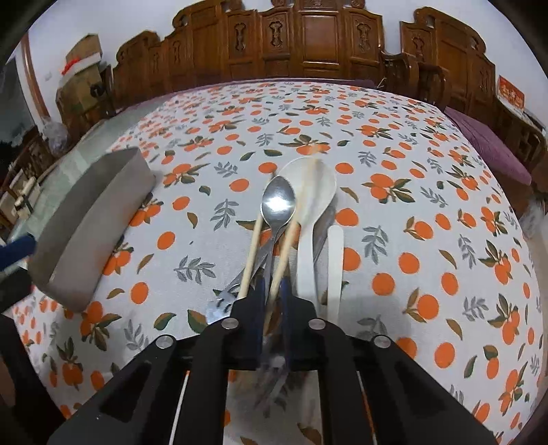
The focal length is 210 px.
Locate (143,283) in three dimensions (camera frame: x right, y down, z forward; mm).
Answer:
(-115, 47, 158)

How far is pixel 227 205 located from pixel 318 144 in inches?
5.73

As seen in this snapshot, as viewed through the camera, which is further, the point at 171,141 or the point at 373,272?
the point at 171,141

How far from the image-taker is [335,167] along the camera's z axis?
8.80 inches

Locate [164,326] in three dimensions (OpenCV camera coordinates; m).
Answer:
(-0.083, 0.073, 0.134)

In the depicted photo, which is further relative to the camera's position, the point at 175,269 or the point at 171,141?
the point at 171,141

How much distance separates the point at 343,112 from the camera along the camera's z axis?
324 millimetres

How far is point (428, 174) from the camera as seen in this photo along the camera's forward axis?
20.8 centimetres

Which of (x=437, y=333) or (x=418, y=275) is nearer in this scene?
(x=437, y=333)

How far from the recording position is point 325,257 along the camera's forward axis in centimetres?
15.9

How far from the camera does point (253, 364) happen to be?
0.06 m

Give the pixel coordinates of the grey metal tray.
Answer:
(89, 226)

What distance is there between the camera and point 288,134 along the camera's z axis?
28.0 cm

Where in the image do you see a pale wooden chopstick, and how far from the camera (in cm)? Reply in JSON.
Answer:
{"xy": [286, 253], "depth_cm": 14.0}

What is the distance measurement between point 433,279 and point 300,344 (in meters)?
0.14

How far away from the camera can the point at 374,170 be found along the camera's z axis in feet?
0.71

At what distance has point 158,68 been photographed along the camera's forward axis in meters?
1.03

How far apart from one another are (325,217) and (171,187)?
0.602 feet

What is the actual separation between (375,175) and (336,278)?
0.14 m
